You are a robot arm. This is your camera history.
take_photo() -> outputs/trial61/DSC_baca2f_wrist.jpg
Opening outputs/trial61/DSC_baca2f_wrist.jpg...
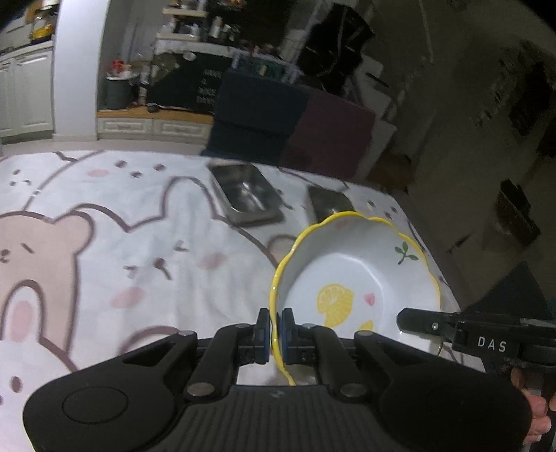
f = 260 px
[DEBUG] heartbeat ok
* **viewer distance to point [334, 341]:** 9.1 centimetres
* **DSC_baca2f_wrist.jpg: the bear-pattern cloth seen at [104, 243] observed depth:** 33.3 centimetres
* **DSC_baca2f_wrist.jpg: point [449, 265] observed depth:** 218.8 centimetres
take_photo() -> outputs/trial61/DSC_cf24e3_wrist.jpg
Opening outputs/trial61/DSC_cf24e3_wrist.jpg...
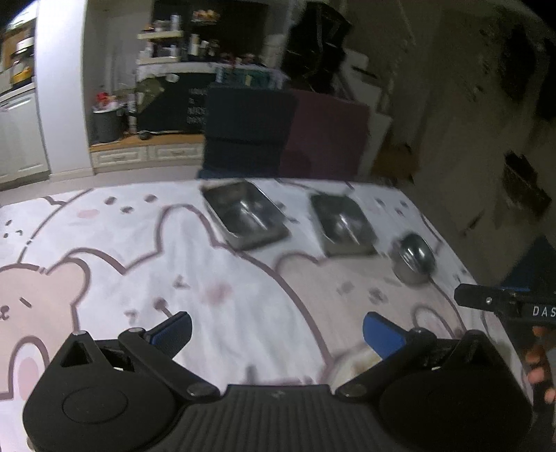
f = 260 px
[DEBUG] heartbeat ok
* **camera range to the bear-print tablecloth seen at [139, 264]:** 35.6 centimetres
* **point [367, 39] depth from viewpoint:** 146.0 centimetres
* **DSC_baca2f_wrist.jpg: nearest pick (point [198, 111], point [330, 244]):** point [330, 244]
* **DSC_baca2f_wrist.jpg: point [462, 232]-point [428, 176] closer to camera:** point [462, 232]
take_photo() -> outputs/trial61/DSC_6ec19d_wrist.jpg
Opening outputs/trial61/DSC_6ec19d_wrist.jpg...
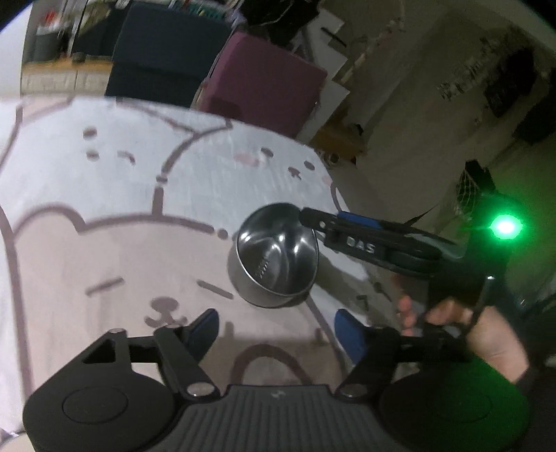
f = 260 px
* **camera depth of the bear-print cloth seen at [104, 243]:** 20.0 centimetres
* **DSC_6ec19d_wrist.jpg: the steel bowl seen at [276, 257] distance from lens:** 28.9 centimetres
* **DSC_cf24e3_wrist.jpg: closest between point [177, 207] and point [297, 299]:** point [297, 299]
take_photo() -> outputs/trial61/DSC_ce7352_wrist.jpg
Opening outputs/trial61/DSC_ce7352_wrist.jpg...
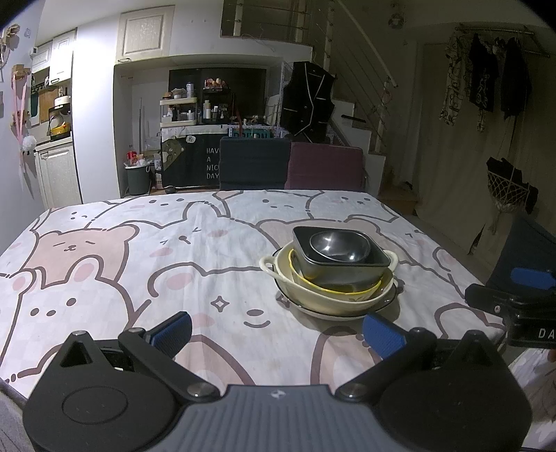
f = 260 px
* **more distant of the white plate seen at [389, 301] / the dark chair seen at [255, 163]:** the dark chair
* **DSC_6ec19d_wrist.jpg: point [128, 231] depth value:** 22.0 centimetres
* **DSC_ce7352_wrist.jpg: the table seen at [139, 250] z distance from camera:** 50.0 centimetres
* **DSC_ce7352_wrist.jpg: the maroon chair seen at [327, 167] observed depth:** 219.8 centimetres
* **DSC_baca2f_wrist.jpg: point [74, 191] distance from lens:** 36.5 centimetres
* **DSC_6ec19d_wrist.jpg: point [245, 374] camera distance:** 20.8 centimetres
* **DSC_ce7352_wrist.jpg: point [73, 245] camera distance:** 48.8 centimetres
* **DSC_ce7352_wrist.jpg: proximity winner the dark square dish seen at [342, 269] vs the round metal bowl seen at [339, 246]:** the dark square dish
